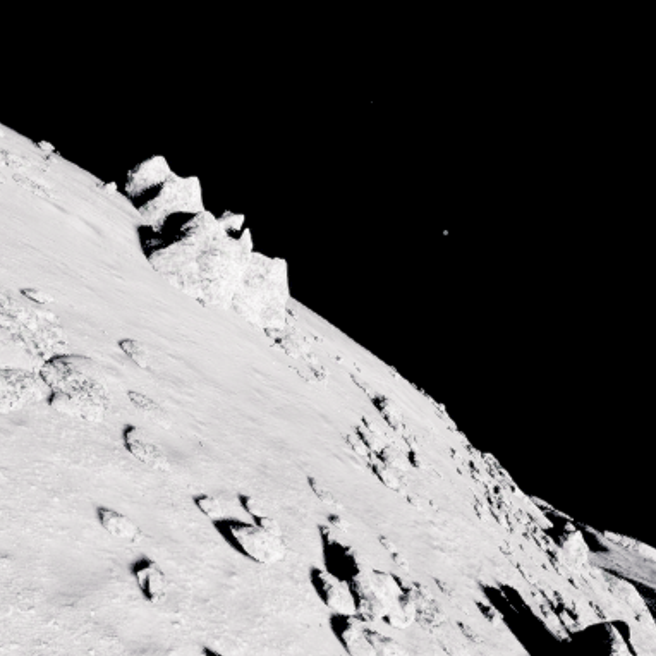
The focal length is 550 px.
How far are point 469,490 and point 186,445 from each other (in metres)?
20.0

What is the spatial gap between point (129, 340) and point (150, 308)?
3281mm

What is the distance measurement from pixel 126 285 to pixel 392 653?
1297 cm

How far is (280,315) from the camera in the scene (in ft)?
82.2

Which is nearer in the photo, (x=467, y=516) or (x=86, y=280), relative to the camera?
(x=86, y=280)

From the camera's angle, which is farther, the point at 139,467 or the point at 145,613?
the point at 139,467

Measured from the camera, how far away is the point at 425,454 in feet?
87.6

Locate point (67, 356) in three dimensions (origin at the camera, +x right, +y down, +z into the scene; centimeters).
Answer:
(-517, 62, 1184)

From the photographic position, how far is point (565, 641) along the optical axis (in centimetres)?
1777

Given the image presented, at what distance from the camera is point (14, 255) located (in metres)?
14.6

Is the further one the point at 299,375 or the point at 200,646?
the point at 299,375

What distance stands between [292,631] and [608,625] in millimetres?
10824

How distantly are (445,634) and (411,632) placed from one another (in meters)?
1.10

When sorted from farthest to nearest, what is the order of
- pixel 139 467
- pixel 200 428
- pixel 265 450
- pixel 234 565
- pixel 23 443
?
pixel 265 450 > pixel 200 428 > pixel 139 467 > pixel 234 565 > pixel 23 443

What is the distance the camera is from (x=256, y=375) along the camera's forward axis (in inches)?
743

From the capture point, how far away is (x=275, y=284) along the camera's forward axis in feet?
84.1

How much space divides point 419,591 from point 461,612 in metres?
1.77

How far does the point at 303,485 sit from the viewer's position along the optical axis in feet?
47.1

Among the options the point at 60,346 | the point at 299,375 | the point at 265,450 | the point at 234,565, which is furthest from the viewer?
the point at 299,375

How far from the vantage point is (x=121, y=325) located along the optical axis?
15.1 m

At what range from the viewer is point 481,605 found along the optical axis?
1566 centimetres

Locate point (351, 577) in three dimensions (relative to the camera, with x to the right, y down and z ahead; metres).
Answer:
(0.53, 5.22, 11.27)

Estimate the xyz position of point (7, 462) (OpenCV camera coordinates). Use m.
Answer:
(-4.59, 1.99, 8.56)
